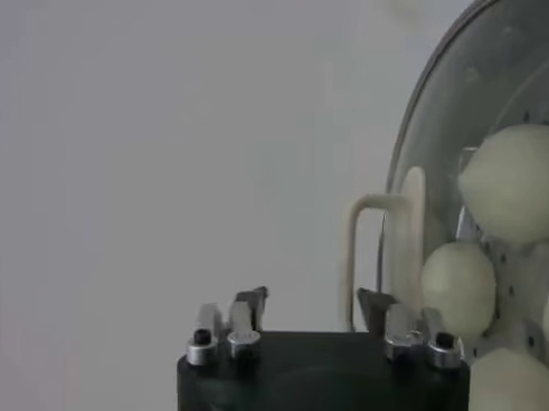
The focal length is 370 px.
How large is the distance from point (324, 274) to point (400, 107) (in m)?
0.27

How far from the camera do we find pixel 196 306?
0.54 metres

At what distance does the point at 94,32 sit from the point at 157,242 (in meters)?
0.31

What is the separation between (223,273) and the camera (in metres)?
0.54

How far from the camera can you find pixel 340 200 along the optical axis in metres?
0.53

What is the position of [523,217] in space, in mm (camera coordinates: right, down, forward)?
(157, 7, 219)

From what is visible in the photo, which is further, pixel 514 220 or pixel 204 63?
pixel 204 63

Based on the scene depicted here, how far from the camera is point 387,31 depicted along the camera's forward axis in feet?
1.77

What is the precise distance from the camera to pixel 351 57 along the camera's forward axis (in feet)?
1.77

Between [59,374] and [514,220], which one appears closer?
[514,220]

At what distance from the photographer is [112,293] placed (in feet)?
1.78

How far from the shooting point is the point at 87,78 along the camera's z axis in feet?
1.77

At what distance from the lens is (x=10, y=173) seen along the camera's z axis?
0.54 m

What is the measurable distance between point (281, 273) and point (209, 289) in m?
0.11

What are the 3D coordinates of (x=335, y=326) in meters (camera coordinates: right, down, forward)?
(0.089, 0.175, 0.524)

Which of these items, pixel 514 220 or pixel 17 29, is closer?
pixel 514 220

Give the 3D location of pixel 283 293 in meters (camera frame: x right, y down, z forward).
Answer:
(0.014, 0.127, 0.531)

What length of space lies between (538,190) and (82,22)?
0.60m

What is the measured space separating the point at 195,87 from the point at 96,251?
27.4 centimetres

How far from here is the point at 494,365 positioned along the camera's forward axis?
0.708ft

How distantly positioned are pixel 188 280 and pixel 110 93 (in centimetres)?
29.1
